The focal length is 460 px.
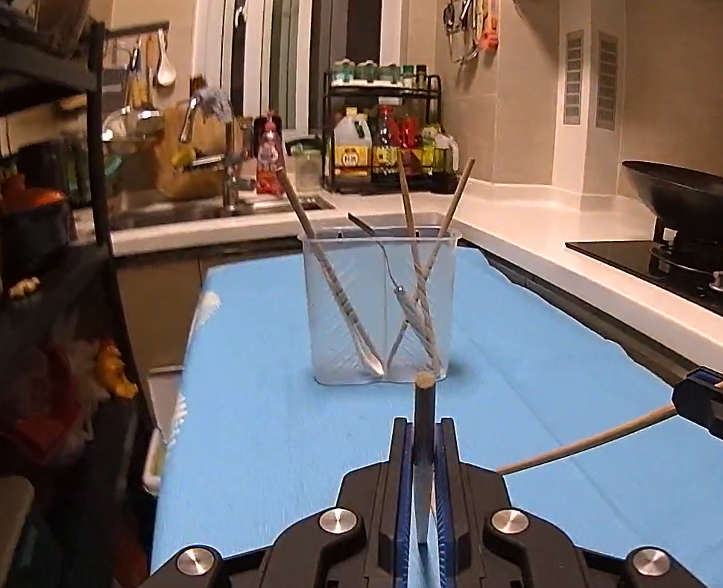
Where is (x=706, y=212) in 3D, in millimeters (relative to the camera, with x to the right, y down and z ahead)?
(548, -142, 579)

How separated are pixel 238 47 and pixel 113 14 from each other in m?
0.506

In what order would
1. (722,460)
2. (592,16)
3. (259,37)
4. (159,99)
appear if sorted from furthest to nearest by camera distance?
(259,37)
(159,99)
(592,16)
(722,460)

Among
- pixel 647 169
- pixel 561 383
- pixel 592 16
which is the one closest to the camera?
pixel 561 383

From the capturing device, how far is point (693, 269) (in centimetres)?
64.5

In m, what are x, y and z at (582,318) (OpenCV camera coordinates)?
(0.333, 0.035, 0.637)

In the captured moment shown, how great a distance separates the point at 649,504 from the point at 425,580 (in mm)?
183

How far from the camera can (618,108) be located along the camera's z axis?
1.124m

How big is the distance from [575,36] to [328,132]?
33.46 inches

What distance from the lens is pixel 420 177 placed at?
4.968 feet

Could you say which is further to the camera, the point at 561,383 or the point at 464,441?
the point at 561,383

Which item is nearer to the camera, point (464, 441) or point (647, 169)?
point (464, 441)

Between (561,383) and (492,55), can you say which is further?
(492,55)

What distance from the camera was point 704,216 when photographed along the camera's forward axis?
1.930 ft

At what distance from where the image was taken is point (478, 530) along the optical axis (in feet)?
0.239

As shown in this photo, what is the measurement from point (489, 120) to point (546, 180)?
0.863 feet

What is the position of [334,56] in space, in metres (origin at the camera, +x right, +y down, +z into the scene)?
(-0.125, -0.886, 1.556)

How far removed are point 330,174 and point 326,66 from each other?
1.553 ft

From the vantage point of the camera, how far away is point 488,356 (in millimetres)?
514

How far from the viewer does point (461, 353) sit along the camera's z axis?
0.525m

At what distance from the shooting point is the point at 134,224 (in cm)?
131.9

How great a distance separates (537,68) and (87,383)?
4.796 feet

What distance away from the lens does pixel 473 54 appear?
4.103ft
